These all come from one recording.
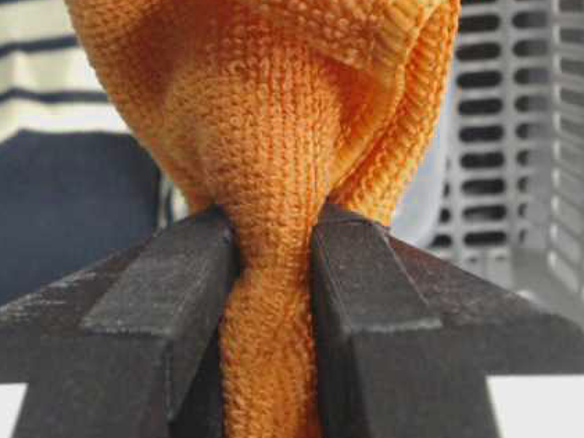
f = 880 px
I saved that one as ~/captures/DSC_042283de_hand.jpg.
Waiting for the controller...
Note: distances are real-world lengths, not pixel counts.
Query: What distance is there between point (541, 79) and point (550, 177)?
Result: 0.051 m
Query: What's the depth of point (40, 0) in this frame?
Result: 0.322 m
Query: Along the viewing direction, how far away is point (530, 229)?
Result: 0.475 m
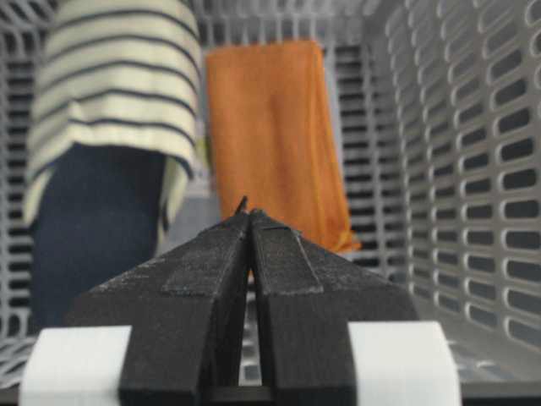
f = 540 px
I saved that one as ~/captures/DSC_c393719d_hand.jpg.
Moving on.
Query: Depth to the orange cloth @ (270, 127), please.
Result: 0.358 m
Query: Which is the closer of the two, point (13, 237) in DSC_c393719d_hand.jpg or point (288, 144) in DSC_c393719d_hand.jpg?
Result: point (288, 144) in DSC_c393719d_hand.jpg
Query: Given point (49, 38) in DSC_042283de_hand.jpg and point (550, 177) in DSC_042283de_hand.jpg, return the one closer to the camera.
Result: point (49, 38) in DSC_042283de_hand.jpg
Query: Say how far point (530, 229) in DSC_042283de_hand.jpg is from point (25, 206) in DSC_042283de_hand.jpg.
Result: 0.264 m
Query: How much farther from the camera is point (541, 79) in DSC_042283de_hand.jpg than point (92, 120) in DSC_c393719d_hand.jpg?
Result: 0.121 m
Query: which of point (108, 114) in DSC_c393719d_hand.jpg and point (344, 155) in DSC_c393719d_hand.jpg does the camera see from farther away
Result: point (344, 155) in DSC_c393719d_hand.jpg
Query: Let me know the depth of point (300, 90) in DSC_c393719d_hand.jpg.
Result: 0.354 m
